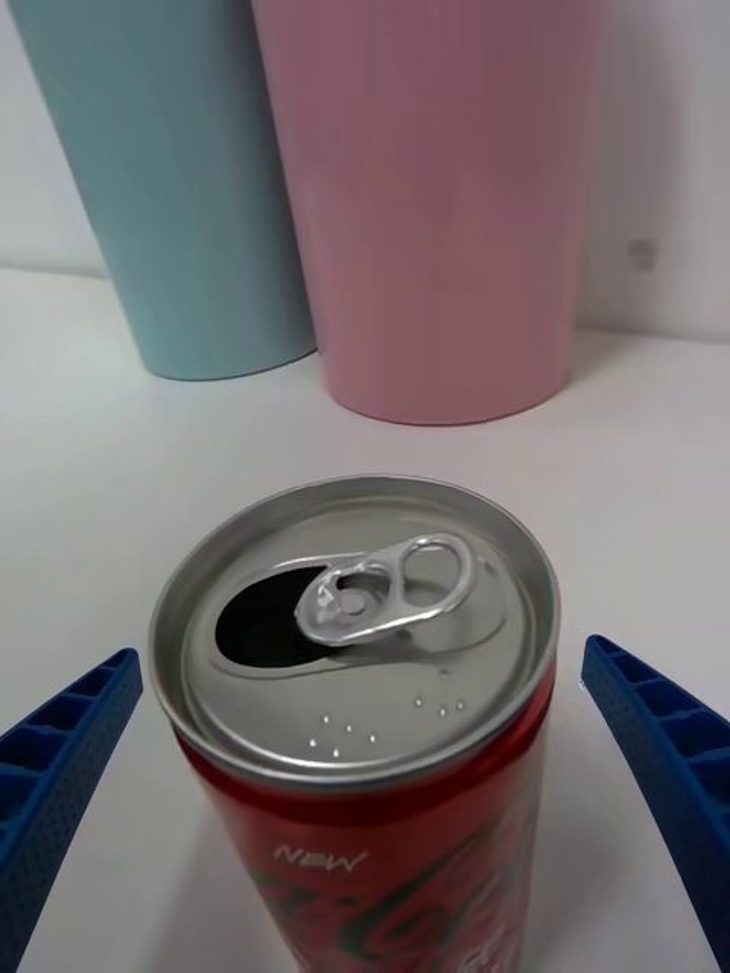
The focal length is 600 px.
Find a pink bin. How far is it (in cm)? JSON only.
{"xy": [437, 193], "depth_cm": 24.4}
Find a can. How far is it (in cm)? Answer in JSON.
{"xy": [371, 707], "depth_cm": 6.6}
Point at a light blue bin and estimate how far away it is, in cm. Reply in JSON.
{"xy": [171, 140], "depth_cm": 30.7}
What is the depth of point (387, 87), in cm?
22.4
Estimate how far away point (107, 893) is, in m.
0.144
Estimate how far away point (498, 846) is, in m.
0.077
